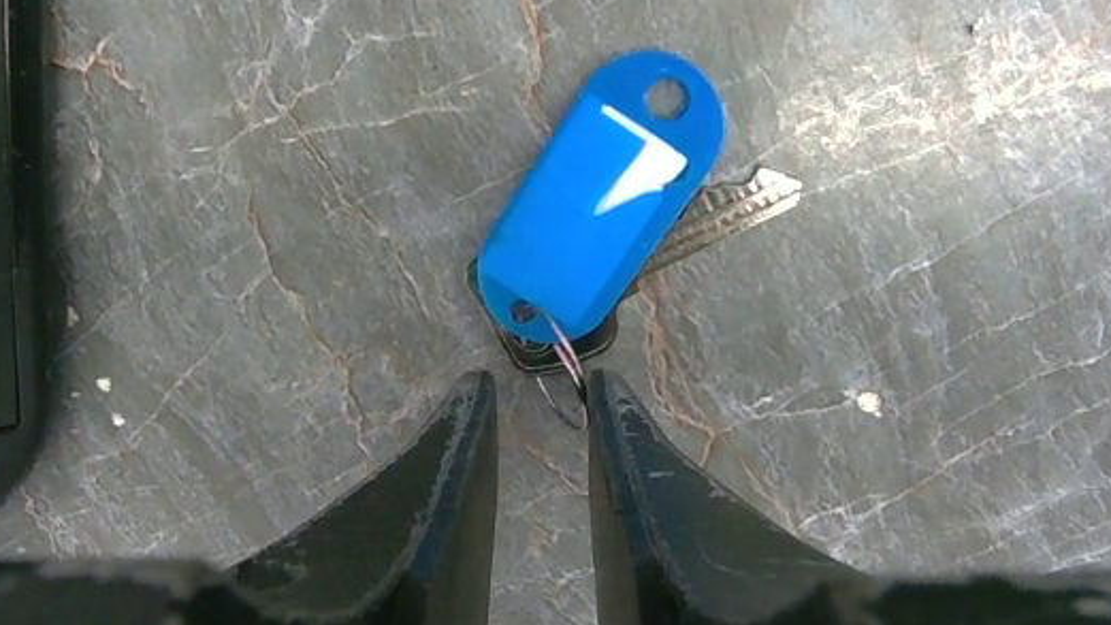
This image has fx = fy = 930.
- What's the overall length of the blue-capped key? I need it in inches. A rough figure will do. Number only.
= 2
- the depth at the blue-capped key? I need it in inches. A rough figure will do. Number only.
= 5
